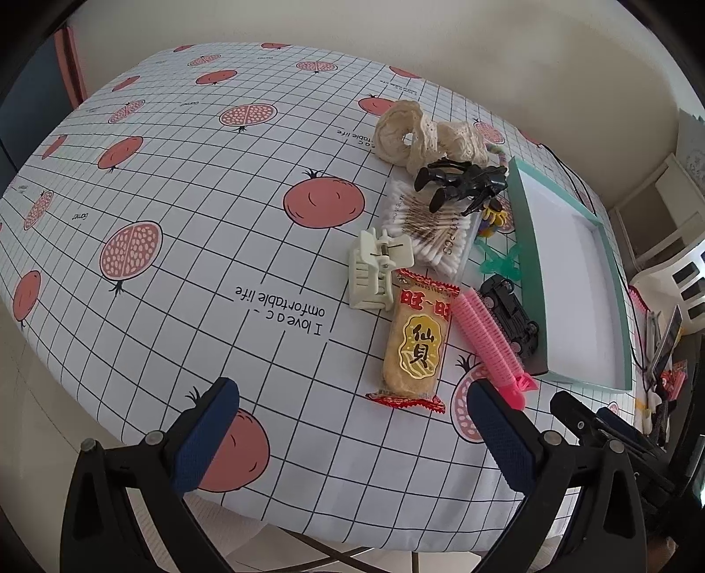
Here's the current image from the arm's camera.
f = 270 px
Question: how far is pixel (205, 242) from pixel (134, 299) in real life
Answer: About 7.5 cm.

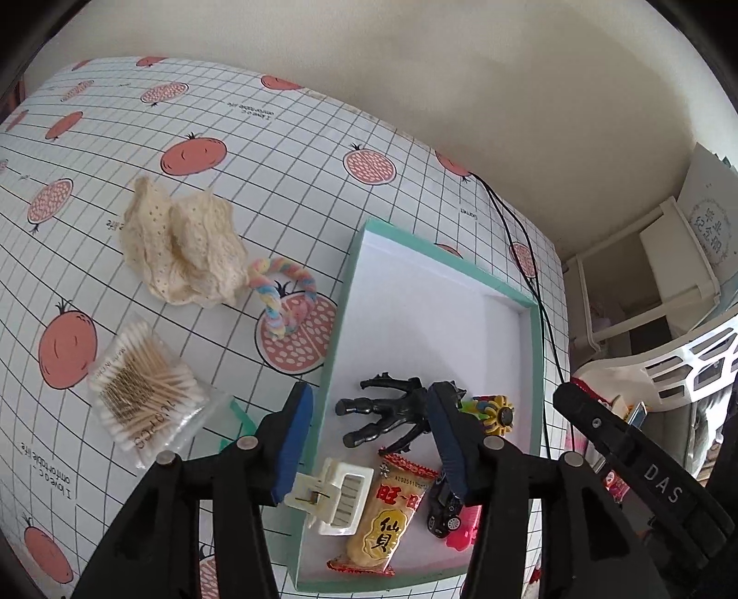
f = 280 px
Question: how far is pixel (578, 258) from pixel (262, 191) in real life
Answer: About 59.5 cm.

